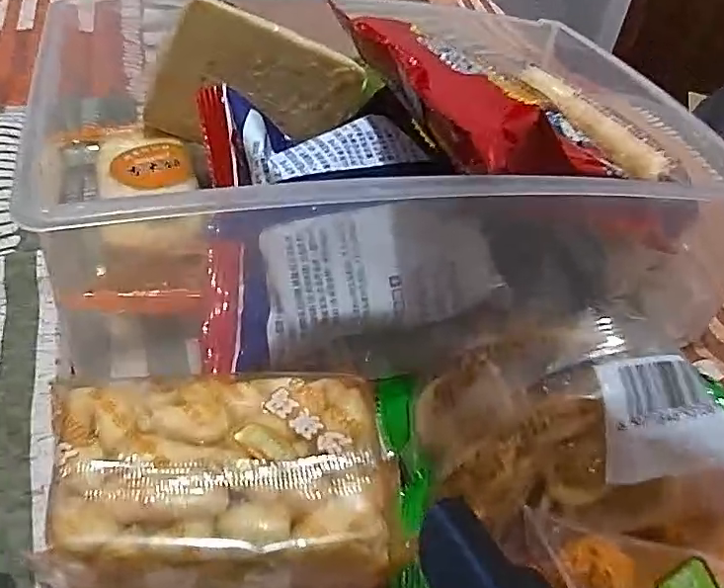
Relative to pixel (576, 399), how far back does pixel (273, 52) sit? Round it. Tell me briefly.
Answer:
8 centimeters.
Relative to pixel (127, 278), how far back does pixel (665, 42) sit? Round it. Tell me briefly.
Answer:
177 centimeters.
Camera-to-bin near (401, 190) range? Round it. Tell me briefly.
Answer:
I'd estimate 13 centimeters.
is the biscuit pack near (218, 490) closer than 8 centimeters to the camera
Answer:
No
What distance separates pixel (327, 190) from the camera? Round it. Tell me briefly.
Answer:
13 centimeters from the camera.
Q: distance between the biscuit pack near (218, 490) and the bin near (401, 190)? Round it. Tell me briefly.
Answer:
It's about 7 centimeters.
